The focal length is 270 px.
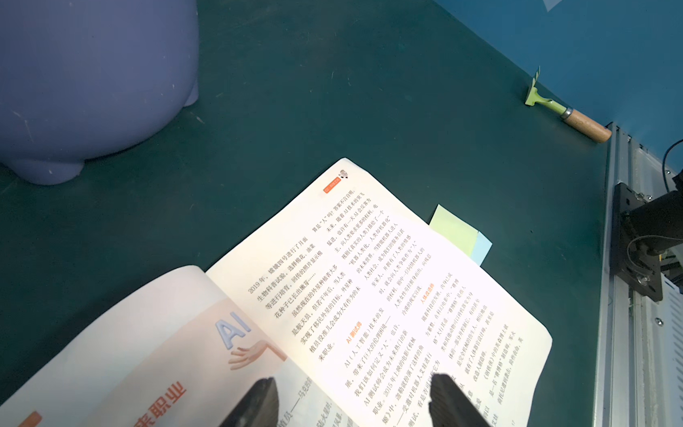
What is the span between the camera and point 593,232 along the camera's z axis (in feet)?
1.107

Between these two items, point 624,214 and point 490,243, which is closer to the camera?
point 490,243

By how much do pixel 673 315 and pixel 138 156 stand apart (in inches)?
23.42

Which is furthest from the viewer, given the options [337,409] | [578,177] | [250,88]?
[578,177]

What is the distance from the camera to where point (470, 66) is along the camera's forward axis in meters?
0.431

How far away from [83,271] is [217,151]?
114 millimetres

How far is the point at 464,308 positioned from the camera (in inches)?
9.01

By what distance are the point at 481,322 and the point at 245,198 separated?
0.726 feet

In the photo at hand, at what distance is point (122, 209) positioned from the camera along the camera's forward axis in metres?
0.193

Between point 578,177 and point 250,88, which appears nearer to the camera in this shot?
point 250,88

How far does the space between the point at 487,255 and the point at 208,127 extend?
11.18 inches

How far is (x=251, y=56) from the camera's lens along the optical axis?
0.295 meters

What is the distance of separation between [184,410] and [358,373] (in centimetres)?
10.1

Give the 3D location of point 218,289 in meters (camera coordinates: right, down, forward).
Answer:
(-0.074, 0.044, 0.171)

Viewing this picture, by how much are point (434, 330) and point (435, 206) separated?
116 mm

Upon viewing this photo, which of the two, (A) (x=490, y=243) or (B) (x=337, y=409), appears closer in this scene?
(B) (x=337, y=409)

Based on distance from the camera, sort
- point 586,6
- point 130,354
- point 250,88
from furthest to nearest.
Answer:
point 586,6 > point 250,88 > point 130,354

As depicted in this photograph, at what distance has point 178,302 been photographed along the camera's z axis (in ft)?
0.497

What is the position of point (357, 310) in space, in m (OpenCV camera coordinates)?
(0.013, 0.068, 0.201)

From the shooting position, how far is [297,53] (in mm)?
318

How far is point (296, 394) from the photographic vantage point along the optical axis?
154 millimetres

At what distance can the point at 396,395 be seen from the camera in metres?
0.183

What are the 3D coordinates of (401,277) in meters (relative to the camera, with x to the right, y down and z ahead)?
(0.051, 0.051, 0.224)
